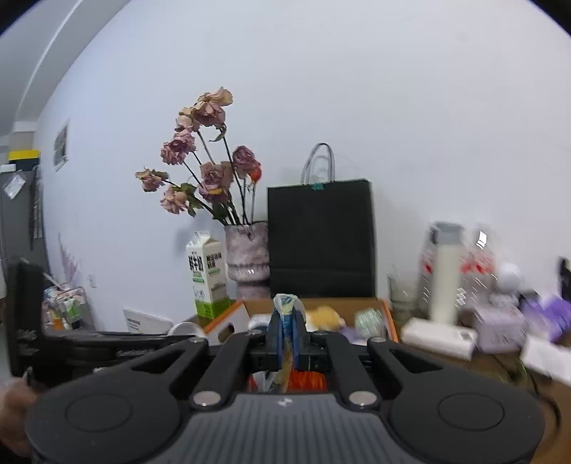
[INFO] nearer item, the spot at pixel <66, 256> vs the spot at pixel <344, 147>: the spot at pixel <344, 147>
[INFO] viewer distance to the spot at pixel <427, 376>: 6.0 centimetres
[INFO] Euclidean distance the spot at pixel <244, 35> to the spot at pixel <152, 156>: 57.5 centimetres
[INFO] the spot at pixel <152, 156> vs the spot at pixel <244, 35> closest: the spot at pixel <244, 35>
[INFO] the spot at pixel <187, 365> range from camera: 7.0 centimetres
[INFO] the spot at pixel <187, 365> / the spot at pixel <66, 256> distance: 212.9 centimetres
